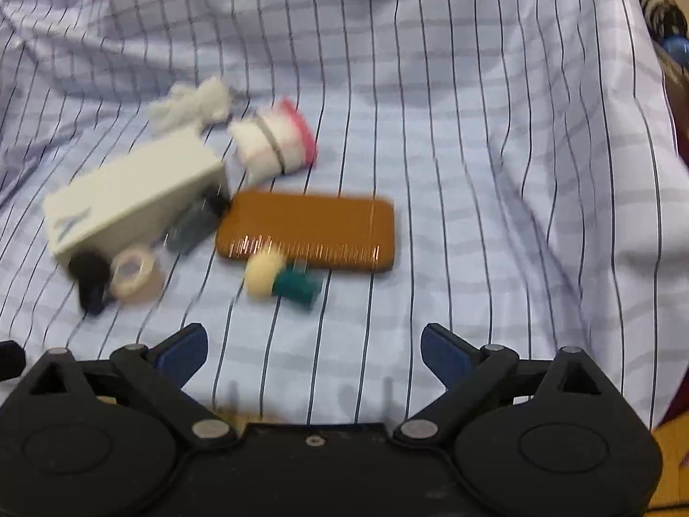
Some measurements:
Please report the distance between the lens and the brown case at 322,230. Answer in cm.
29.7 cm.

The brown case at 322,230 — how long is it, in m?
0.151 m.

